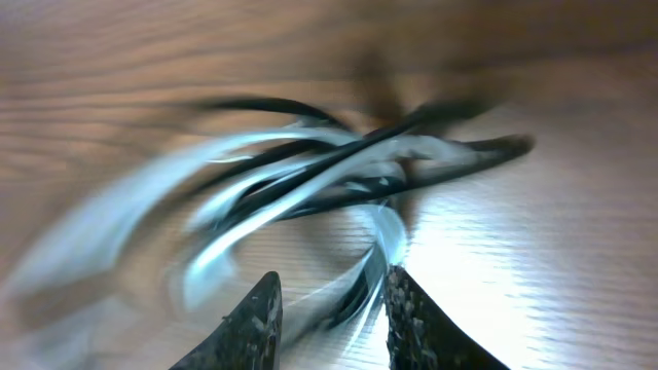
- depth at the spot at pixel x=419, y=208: 0.162 metres
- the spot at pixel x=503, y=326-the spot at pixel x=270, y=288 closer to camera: the spot at pixel x=270, y=288
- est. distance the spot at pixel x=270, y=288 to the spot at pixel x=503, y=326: 0.131 metres
